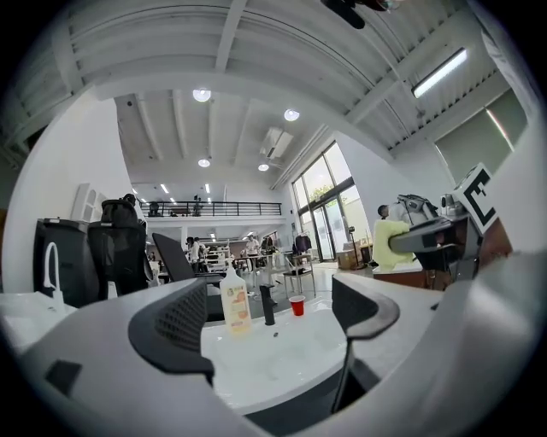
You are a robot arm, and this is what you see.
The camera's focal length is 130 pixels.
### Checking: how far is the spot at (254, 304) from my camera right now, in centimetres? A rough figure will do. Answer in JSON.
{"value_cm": 179}

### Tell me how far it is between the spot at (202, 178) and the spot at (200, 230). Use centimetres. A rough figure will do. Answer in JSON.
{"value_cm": 249}

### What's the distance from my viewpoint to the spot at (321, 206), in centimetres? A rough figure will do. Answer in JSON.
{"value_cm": 511}

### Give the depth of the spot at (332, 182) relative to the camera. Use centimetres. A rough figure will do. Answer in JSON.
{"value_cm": 448}

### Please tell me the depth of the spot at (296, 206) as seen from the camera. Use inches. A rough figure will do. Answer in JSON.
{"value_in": 255}

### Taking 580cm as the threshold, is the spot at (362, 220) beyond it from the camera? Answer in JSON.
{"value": false}

